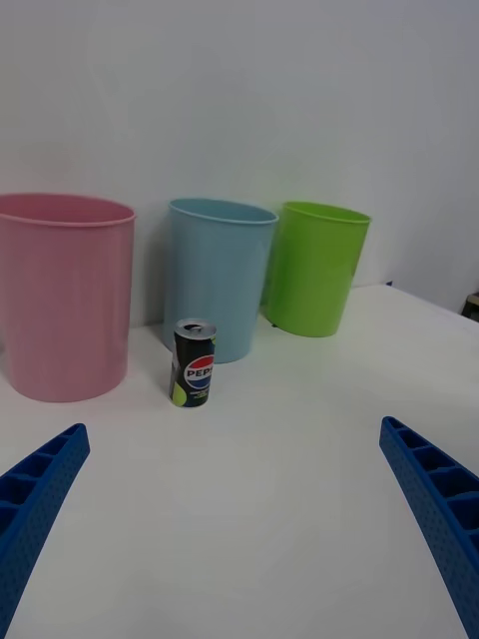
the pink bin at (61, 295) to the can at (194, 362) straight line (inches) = 7
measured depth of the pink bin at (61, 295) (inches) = 16
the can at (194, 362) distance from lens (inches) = 18
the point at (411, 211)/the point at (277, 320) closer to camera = point at (277, 320)
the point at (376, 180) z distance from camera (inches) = 34
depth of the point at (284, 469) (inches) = 16
